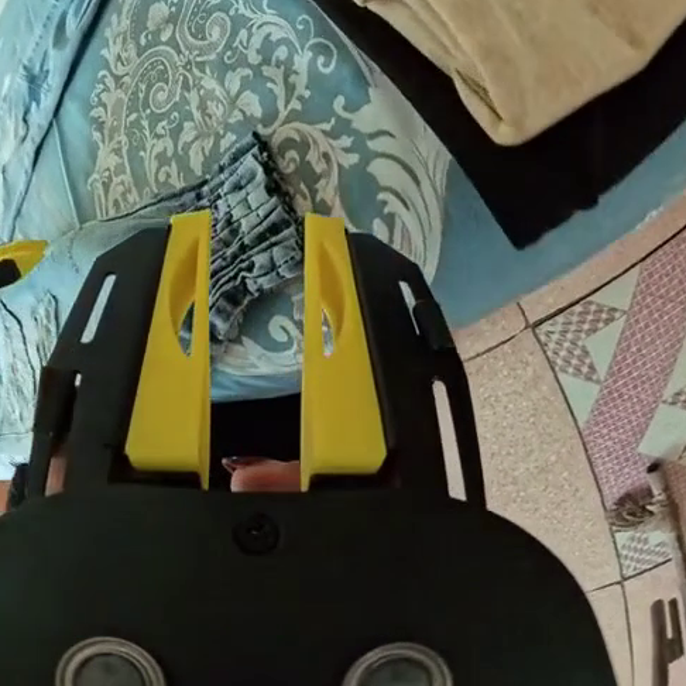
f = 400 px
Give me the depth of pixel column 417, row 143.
19.0 centimetres

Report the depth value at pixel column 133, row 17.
26.8 centimetres

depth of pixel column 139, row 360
7.1 centimetres

